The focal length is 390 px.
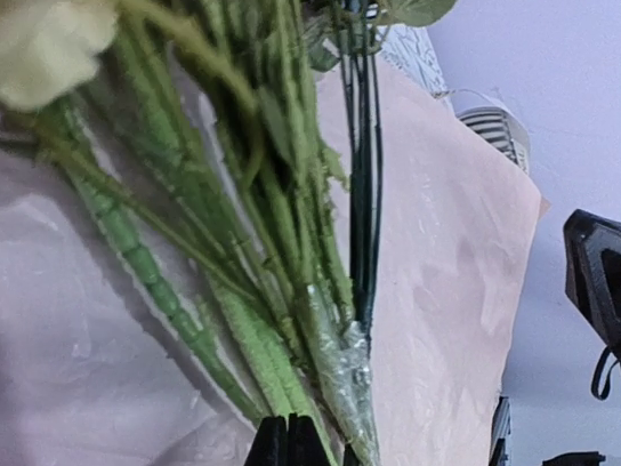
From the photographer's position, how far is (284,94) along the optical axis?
0.076m

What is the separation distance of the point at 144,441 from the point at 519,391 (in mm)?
694

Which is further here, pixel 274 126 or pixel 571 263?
pixel 571 263

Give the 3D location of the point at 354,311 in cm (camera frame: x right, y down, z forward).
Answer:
(1.4, 2.5, 12.4)

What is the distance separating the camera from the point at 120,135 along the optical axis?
0.245 ft

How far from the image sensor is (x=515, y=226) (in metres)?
0.353

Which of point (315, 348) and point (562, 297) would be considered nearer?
point (315, 348)

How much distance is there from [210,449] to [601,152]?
2.160 ft

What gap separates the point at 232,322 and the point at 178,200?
0.037m

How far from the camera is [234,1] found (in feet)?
0.217

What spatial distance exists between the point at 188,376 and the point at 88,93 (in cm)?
7.4

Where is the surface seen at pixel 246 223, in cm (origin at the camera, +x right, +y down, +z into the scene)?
(-1.6, -0.2, 9.3)

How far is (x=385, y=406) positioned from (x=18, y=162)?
19.7 centimetres

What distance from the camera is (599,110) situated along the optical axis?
1.594ft

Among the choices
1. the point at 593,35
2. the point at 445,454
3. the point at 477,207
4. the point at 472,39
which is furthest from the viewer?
the point at 472,39

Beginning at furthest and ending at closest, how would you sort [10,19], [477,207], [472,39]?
[472,39]
[477,207]
[10,19]

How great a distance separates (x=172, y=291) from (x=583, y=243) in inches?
7.96

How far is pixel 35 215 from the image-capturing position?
0.235ft

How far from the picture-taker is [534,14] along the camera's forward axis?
523 millimetres

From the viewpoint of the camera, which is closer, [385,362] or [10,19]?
[10,19]

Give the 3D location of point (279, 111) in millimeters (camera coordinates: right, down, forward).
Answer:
(-6, -24, 75)

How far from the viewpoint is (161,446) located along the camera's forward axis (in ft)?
0.275

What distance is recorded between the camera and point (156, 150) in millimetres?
75
